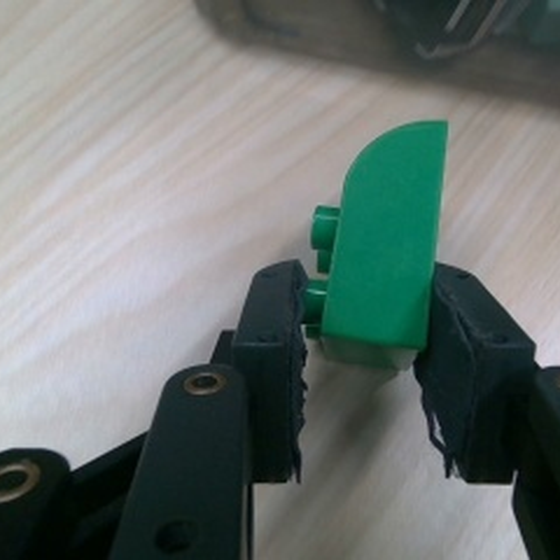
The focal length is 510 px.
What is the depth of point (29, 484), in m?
0.056
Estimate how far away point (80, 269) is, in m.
0.130
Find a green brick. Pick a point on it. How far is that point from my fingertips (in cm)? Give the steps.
Where the fingertips would meet: pixel (360, 313), depth: about 11.4 cm
Green brick: pixel (374, 239), depth: about 9.0 cm
Forward = object depth - fingertip depth = 9.0 - 11.4 = -2.4 cm
Right of the fingertips: about 0.1 cm
Down from the fingertips: about -1.5 cm
Straight-line distance = sqrt(forward^2 + right^2 + down^2) = sqrt((-2.4)^2 + 0.1^2 + (-1.5)^2) = 2.8 cm
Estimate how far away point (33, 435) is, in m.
0.112
